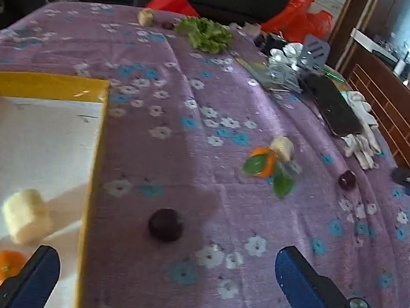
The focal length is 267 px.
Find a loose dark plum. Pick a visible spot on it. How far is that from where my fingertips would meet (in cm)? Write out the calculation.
Where the fingertips would meet: pixel (167, 241), depth ≈ 13.1 cm
Loose dark plum: pixel (165, 225), depth ≈ 21.8 cm
Ahead = object depth - fingertip depth = 21.8 - 13.1 = 8.7 cm
Right of the fingertips ≈ -0.2 cm
Down from the fingertips ≈ 0.9 cm
Straight-line distance = √(ahead² + right² + down²) = √(8.7² + (-0.2)² + 0.9²) = 8.7 cm
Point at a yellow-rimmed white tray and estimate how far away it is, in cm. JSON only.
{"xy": [92, 183], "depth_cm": 20.7}
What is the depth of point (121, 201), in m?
0.246
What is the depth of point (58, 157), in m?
0.258
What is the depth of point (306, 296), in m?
0.076
